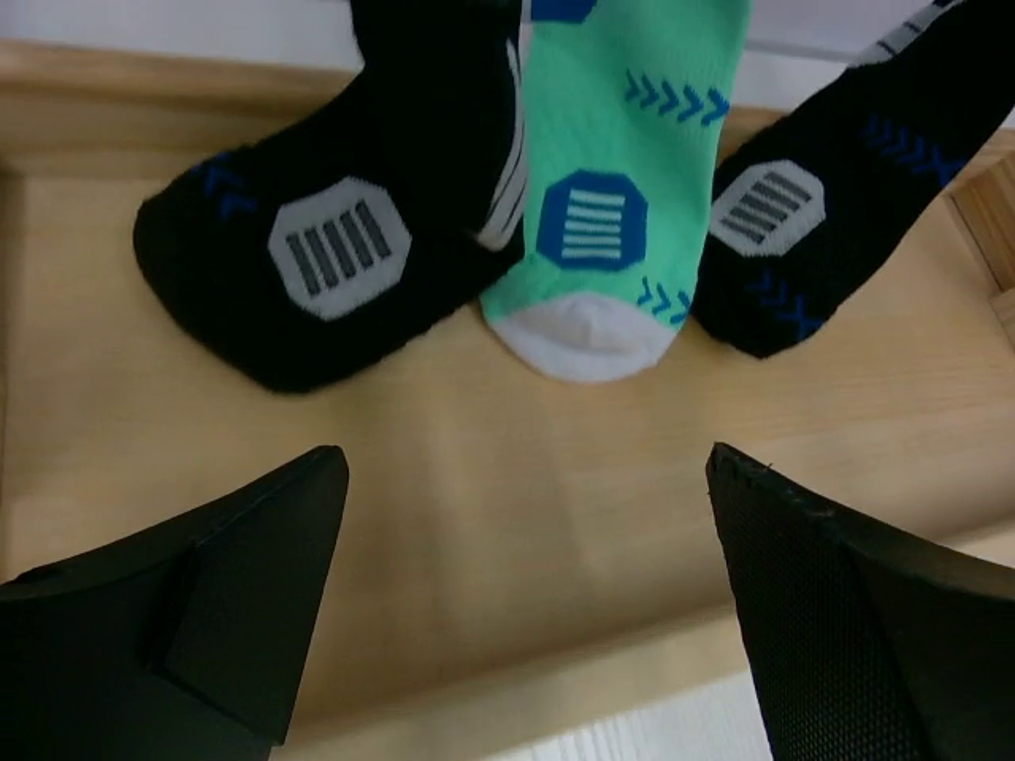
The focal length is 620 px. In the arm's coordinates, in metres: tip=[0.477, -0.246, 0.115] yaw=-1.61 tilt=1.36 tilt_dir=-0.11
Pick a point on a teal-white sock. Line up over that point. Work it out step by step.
Teal-white sock: at (628, 78)
Where the gripper would land: (443, 540)
Gap right in the image ≈ 0.044 m
Gap up in the image ≈ 0.162 m
Image right, in the arm's axes = (cos(yaw), sin(yaw)) = (cos(-1.61), sin(-1.61)) = (-0.039, -0.999)
Image up, in the arm's axes = (-sin(yaw), cos(yaw)) = (0.999, -0.039)
Move = gap right × image right + gap up × image up = 0.044 × (-0.039, -0.999) + 0.162 × (0.999, -0.039) = (0.160, -0.050) m
New position = tip + move = (0.477, -0.246) + (0.160, -0.050) = (0.637, -0.296) m
Length of the move = √(0.160² + (-0.050)²) = 0.168 m
Lined up before moving (within 0.02 m)? 0.168 ≥ 0.02, so no
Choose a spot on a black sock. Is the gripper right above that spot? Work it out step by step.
Black sock: at (822, 194)
Where the gripper would land: (443, 540)
Gap right in the image ≈ 0.149 m
Gap up in the image ≈ 0.153 m
Image right, in the arm's axes = (cos(yaw), sin(yaw)) = (cos(-1.61), sin(-1.61)) = (-0.039, -0.999)
Image up, in the arm's axes = (-sin(yaw), cos(yaw)) = (0.999, -0.039)
Move = gap right × image right + gap up × image up = 0.149 × (-0.039, -0.999) + 0.153 × (0.999, -0.039) = (0.147, -0.155) m
New position = tip + move = (0.477, -0.246) + (0.147, -0.155) = (0.624, -0.401) m
Length of the move = √(0.147² + (-0.155)²) = 0.214 m
Lined up (within 0.02 m)? 0.214 ≥ 0.02, so no
